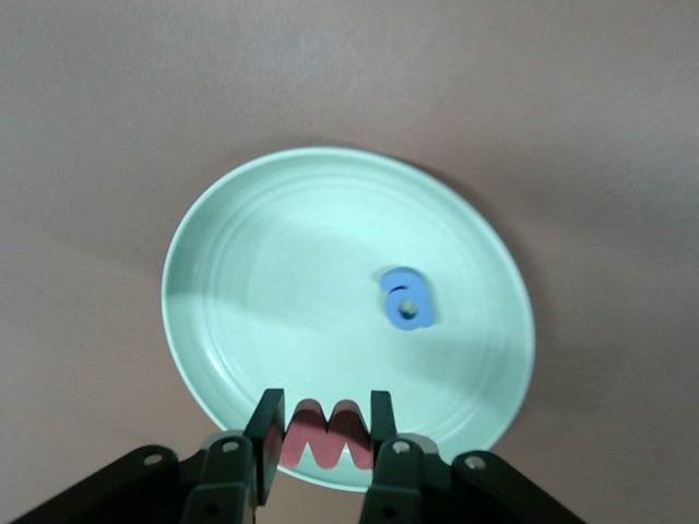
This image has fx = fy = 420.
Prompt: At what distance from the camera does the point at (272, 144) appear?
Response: about 22.3 centimeters

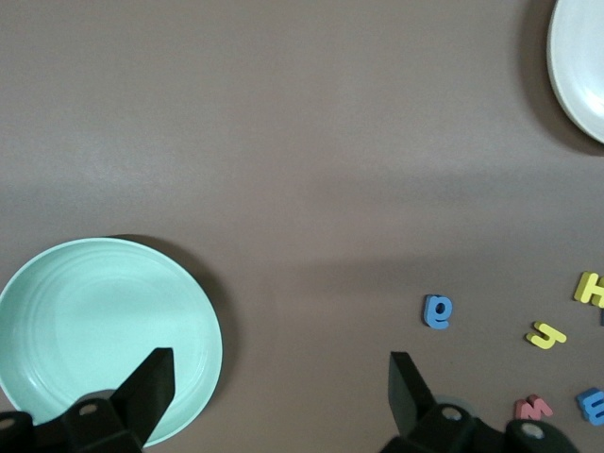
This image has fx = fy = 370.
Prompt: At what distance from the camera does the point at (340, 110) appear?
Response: about 33.1 centimeters

